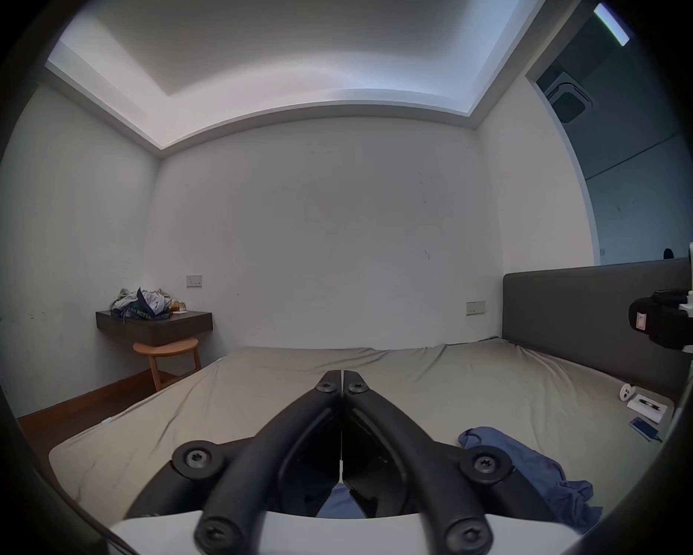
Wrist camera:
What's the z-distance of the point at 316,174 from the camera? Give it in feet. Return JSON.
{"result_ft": 4.8}
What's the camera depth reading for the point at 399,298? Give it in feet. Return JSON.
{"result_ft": 4.6}
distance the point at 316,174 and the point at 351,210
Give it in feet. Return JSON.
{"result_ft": 1.3}
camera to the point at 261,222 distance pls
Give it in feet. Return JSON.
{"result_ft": 4.7}
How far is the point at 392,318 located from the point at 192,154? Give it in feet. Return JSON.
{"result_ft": 7.8}
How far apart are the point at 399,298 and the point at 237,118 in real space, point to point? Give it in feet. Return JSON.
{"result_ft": 6.6}
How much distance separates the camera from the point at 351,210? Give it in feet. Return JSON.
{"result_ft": 4.7}
